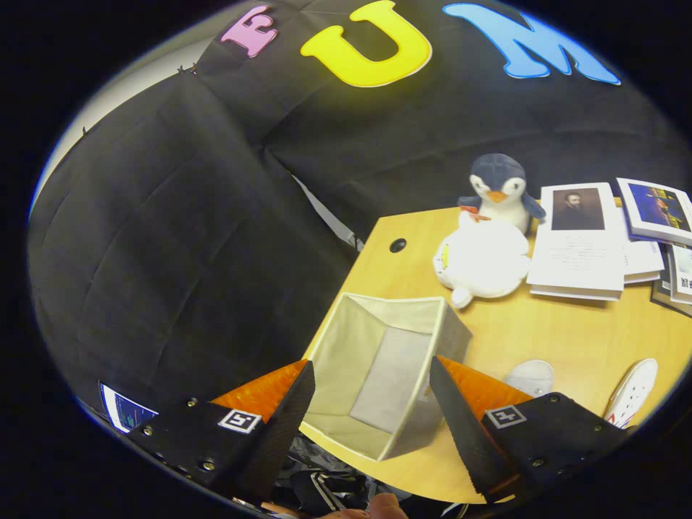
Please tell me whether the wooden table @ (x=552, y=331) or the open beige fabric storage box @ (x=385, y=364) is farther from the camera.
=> The open beige fabric storage box is deeper.
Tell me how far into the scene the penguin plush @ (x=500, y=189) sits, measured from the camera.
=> 342 mm from the camera.
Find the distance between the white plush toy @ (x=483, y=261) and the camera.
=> Estimated at 368 mm.
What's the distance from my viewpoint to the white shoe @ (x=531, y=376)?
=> 233 mm or so.
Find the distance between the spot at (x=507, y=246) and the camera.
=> The spot at (x=507, y=246) sits about 348 mm away.
